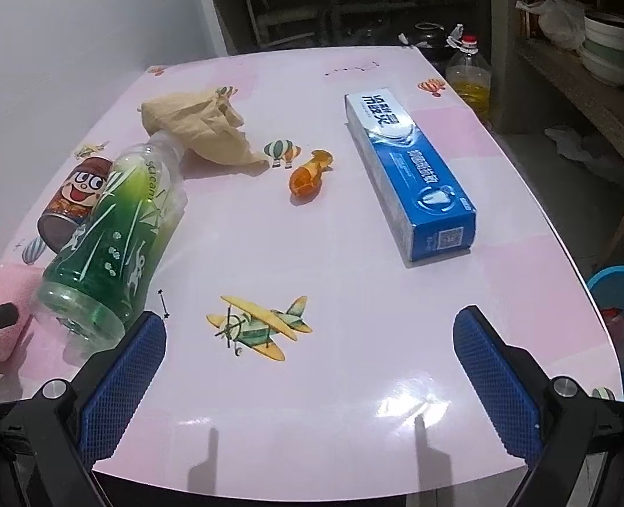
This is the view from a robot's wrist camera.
How far is it from the surface at (90, 86) over to the surface at (135, 225)? Reply in plain English.
Answer: Estimated: 51.5cm.
camera distance: the surface at (68, 373) less than the surface at (594, 321)?
Answer: no
what depth is the surface at (515, 30) at
Reply in plain English.
Answer: The surface at (515, 30) sits about 77.3cm away.
I'm trying to figure out how much farther back the surface at (154, 103) is than the surface at (135, 225). Any idea? Reply in plain English.
Answer: Roughly 6.6cm.
Tell me how far into the scene the surface at (192, 369) sits, measured from the camera. Reply in plain English.
Answer: Roughly 20.6cm from the viewpoint.
depth from camera for the surface at (90, 86)
Reply in plain English.
Answer: Its depth is about 53.6cm.
Roughly how far is the surface at (594, 321) from the surface at (515, 30) in the actual scene? Reply in plain English.
Answer: approx 101.0cm
